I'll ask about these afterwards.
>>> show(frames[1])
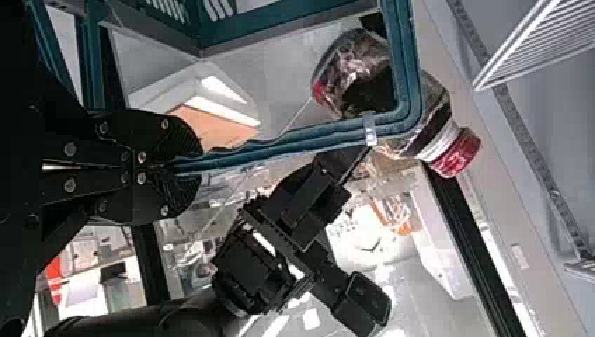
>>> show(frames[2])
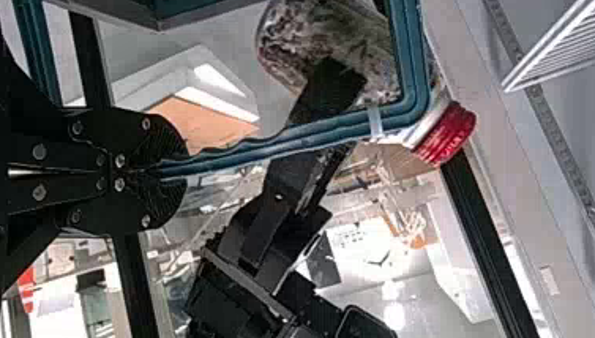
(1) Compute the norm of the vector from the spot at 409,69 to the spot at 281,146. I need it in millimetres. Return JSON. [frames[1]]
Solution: {"value_mm": 74}
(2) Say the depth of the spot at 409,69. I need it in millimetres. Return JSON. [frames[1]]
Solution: {"value_mm": 145}
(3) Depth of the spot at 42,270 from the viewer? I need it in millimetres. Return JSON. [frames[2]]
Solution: {"value_mm": 829}
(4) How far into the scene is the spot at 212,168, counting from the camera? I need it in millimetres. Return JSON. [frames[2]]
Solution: {"value_mm": 149}
